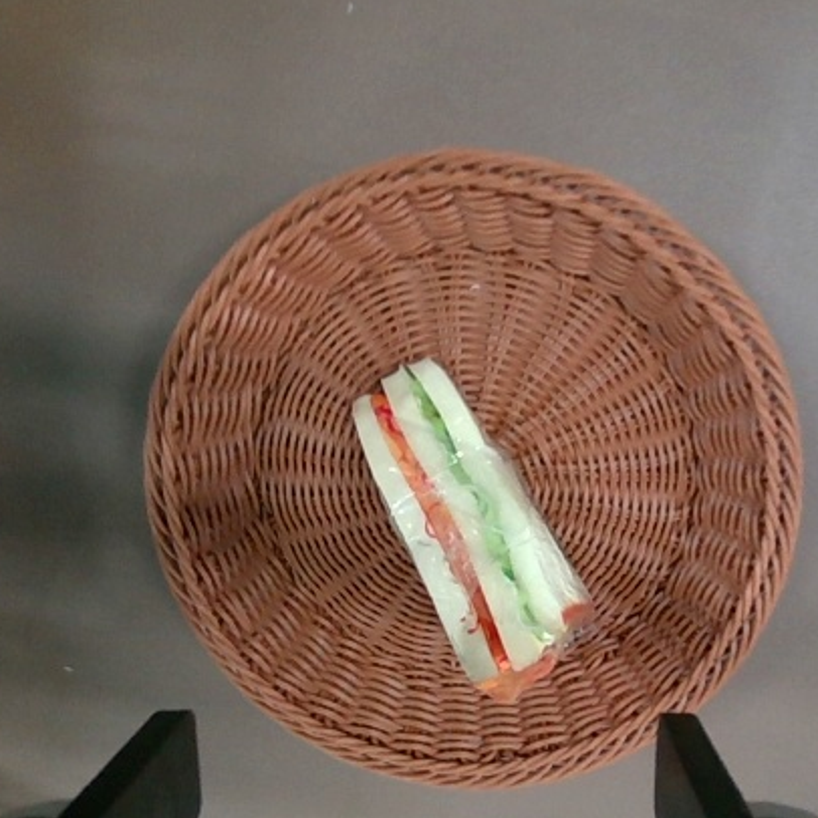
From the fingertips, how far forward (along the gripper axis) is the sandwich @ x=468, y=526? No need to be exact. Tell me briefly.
6 in ahead.
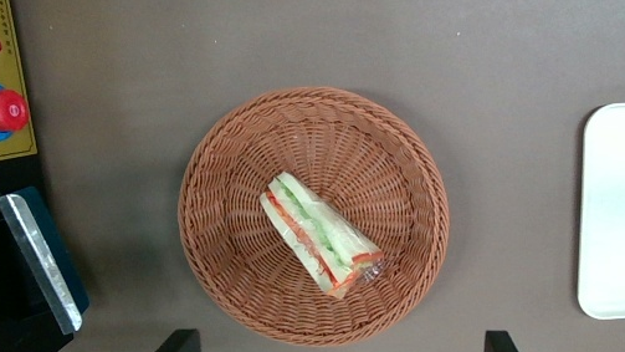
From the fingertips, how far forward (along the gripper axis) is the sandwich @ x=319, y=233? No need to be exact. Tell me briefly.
12 in ahead.
